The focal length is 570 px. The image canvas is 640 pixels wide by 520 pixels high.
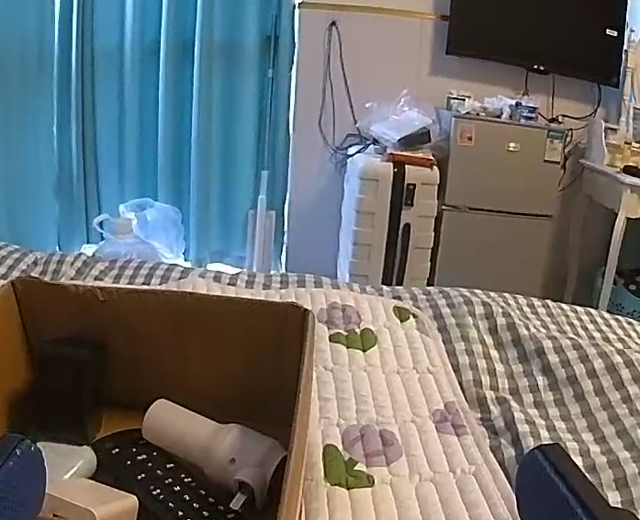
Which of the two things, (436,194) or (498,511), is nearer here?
(498,511)

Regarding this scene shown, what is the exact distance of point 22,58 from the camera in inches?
67.44

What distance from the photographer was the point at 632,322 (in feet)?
1.976

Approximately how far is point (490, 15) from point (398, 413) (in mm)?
1870

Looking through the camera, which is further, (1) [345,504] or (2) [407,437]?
(2) [407,437]

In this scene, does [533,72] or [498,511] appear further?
[533,72]

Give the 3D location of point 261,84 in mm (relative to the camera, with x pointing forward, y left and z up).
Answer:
(2161, 226, 691)

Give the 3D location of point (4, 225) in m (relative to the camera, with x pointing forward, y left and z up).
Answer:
(1.739, 1.084, 0.126)

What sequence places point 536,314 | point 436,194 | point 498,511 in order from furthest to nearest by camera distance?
point 436,194 → point 536,314 → point 498,511

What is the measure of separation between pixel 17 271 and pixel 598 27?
213.1cm

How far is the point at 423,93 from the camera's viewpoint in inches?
81.06

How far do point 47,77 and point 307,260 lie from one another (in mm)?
1274

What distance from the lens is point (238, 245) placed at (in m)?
2.349

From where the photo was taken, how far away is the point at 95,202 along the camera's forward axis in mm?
2268

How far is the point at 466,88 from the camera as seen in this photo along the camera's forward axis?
2038 mm

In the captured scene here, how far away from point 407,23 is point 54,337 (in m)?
1.935

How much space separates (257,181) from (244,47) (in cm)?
54.5

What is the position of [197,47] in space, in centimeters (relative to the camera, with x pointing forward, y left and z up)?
(207.0, 46.6, 83.2)

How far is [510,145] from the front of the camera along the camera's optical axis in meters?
1.745

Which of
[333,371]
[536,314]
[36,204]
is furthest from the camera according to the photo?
[36,204]

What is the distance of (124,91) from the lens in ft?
7.027

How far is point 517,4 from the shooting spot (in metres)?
1.868

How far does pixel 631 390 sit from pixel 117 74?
218.6 cm
